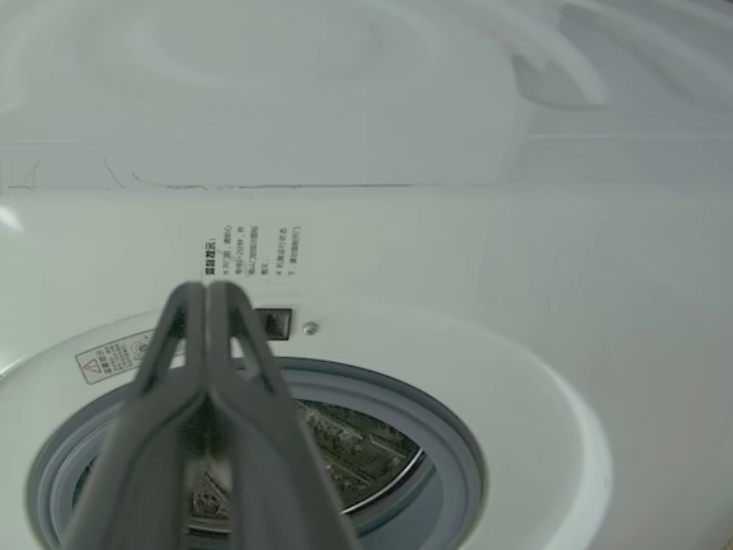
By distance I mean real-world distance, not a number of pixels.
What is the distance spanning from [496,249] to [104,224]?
193mm

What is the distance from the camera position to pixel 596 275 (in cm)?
36.4

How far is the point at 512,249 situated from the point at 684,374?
0.521ft

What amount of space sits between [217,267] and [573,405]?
0.852 feet

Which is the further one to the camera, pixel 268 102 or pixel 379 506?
pixel 379 506

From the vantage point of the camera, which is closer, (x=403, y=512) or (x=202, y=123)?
(x=202, y=123)

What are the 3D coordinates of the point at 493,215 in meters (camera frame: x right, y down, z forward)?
(0.058, -0.029, 0.326)

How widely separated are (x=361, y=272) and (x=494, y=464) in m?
0.229

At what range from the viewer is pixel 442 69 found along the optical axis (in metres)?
0.453

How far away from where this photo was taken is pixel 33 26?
18.14 inches

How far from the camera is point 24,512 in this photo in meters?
0.429

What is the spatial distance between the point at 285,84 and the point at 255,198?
0.140 meters

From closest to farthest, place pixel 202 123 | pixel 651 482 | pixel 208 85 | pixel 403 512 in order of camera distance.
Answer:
pixel 202 123 < pixel 208 85 < pixel 651 482 < pixel 403 512

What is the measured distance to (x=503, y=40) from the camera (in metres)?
0.534

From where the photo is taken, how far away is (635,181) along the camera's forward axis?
1.114 ft

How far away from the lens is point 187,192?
0.281 m

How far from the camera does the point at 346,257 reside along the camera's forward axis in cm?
32.0

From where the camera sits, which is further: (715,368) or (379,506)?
(379,506)

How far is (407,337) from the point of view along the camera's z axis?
390 millimetres

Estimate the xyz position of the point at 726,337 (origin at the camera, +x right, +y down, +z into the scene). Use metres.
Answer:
(0.198, 0.035, 0.415)

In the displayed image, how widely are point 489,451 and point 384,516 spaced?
0.193 meters

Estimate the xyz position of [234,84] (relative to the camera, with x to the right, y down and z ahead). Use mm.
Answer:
(-83, -122, 392)

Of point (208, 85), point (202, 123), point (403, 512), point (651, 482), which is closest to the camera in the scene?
point (202, 123)
